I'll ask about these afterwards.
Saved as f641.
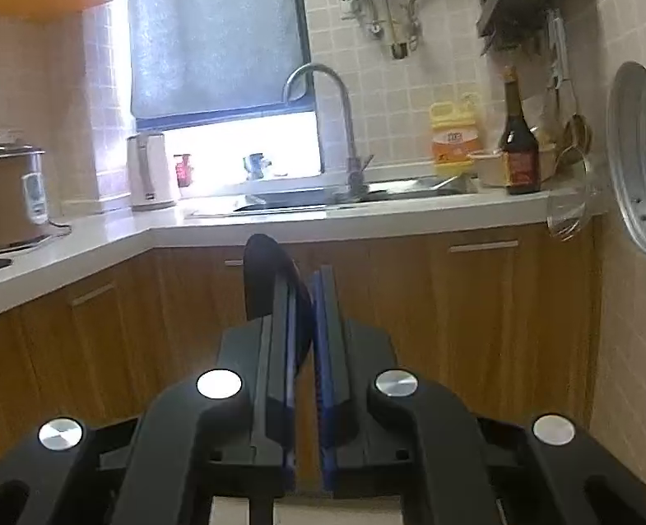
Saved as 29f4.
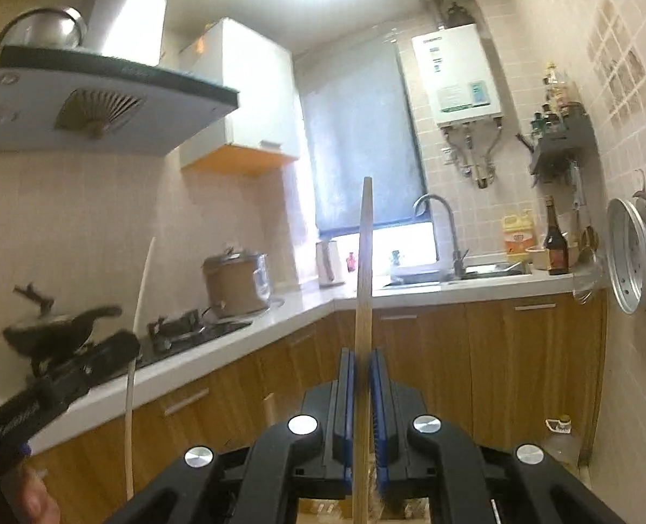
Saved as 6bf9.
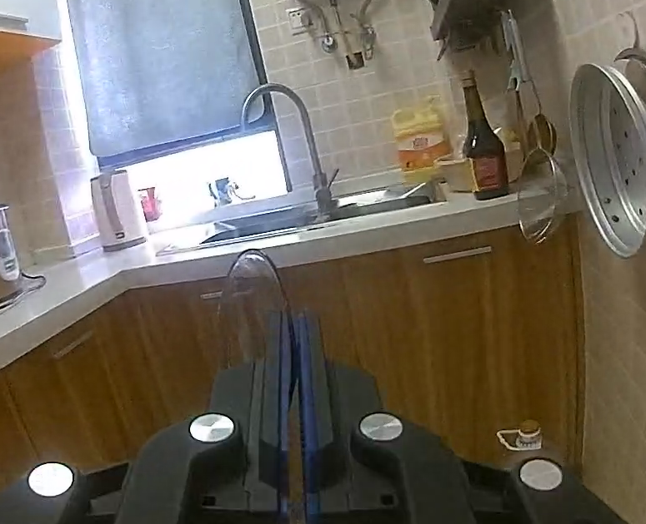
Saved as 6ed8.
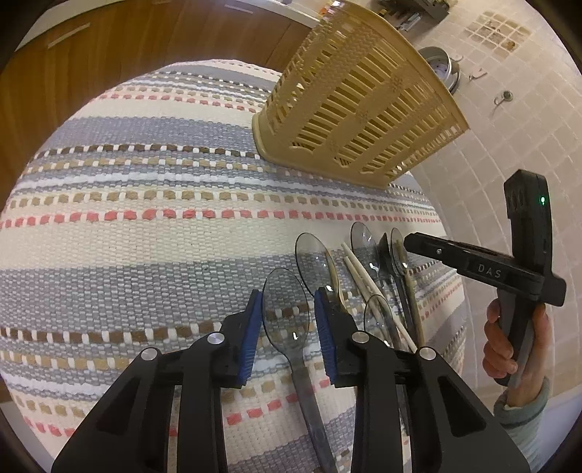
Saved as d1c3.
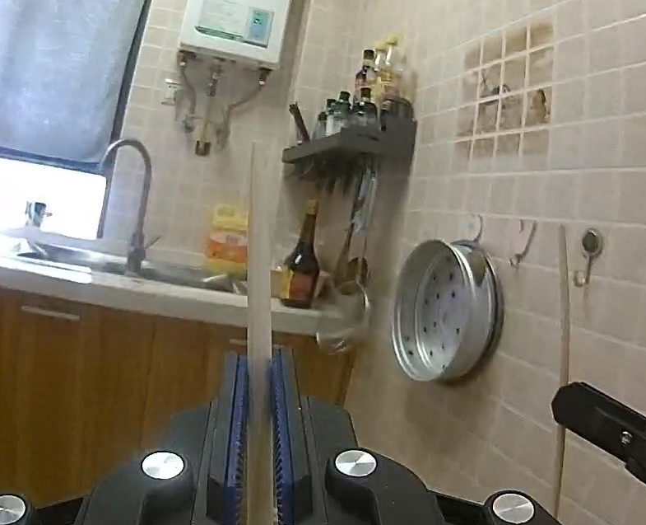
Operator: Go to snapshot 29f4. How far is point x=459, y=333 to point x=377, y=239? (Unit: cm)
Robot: 86.6
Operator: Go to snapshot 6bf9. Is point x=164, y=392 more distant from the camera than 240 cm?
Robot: no
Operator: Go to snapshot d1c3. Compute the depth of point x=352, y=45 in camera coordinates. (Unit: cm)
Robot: 161.7
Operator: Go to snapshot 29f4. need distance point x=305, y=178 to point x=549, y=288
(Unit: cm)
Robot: 144.9
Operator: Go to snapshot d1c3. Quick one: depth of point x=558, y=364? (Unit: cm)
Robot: 66.5
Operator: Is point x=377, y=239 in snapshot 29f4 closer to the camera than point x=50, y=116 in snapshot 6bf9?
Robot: no
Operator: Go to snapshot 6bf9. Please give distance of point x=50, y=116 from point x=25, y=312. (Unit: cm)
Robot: 87.5
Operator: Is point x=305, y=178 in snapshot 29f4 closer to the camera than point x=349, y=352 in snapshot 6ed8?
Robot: no
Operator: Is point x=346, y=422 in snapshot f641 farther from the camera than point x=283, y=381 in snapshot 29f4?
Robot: no
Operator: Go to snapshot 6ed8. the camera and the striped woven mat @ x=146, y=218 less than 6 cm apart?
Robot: no
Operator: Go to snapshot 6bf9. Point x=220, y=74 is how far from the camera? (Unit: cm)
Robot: 155.9
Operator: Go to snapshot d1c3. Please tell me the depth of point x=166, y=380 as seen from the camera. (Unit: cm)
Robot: 114.2
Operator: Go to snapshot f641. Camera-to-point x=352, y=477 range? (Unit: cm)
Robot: 7.5
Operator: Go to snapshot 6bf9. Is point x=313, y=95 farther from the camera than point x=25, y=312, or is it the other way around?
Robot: point x=313, y=95
